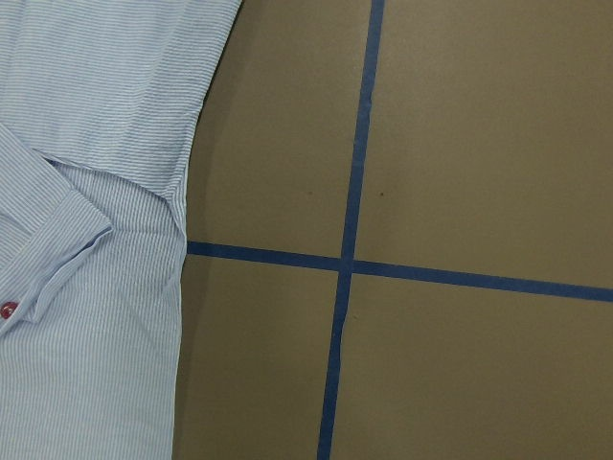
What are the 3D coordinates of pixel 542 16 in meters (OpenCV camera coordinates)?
(0.184, -0.166, 0.345)

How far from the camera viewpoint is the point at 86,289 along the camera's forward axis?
0.331m

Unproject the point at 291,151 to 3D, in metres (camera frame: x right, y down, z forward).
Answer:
(-0.012, -0.059, 0.339)

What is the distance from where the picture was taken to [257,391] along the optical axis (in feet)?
1.084

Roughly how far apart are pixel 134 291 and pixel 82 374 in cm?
7.0

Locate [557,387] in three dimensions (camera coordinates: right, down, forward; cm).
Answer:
(18.7, 11.9, 33.1)

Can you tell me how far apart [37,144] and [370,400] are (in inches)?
12.51

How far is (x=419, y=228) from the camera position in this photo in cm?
33.6

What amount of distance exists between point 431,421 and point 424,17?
308 millimetres

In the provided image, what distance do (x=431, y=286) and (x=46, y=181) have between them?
0.993 feet

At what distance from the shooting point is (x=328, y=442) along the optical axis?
12.93 inches

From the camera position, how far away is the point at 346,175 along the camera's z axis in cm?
33.8

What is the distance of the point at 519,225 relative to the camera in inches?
13.26

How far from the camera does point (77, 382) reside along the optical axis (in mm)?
325

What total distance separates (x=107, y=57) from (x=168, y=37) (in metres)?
0.049

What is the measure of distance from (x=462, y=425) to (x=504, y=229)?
5.89 inches

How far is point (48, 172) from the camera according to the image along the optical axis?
33.7 cm

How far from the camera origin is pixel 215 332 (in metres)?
0.332
